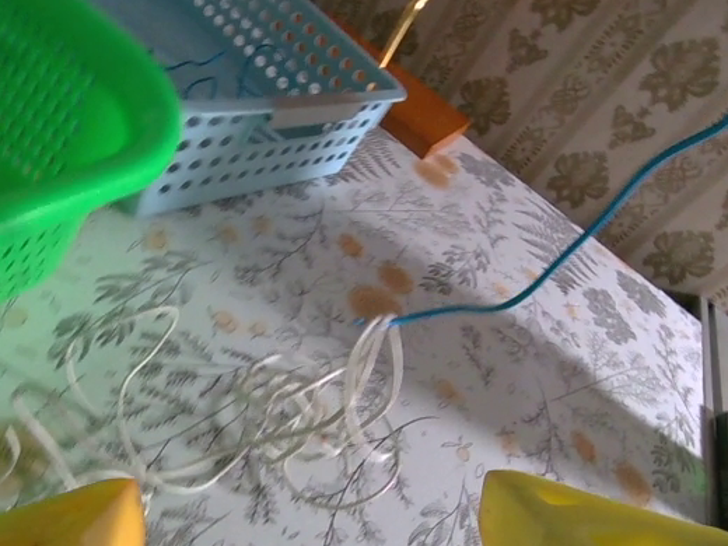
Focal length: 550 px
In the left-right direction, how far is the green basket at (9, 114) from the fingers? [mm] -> 145 mm left
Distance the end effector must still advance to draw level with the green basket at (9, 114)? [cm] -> 20.8 cm
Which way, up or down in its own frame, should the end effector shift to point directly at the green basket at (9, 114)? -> up
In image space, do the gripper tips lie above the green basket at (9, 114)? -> no
